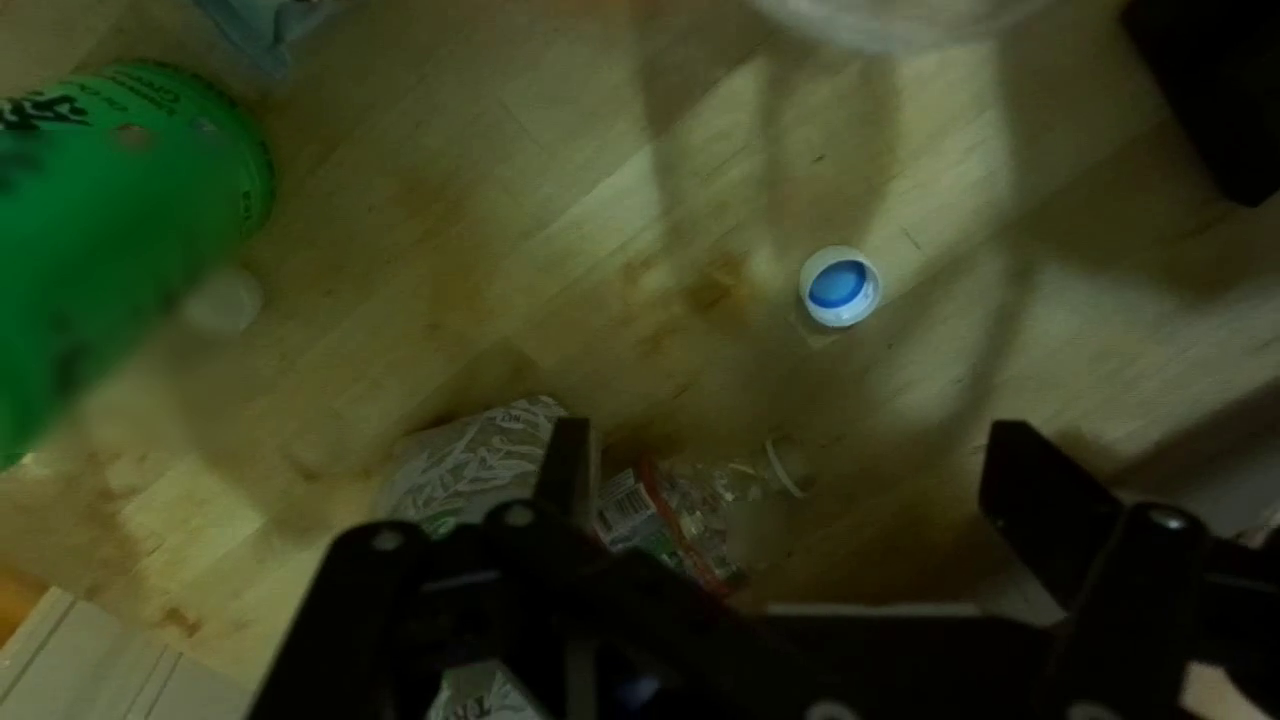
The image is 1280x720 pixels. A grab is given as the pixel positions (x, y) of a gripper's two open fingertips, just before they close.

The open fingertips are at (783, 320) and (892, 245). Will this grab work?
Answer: Yes

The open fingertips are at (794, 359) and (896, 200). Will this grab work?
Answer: Yes

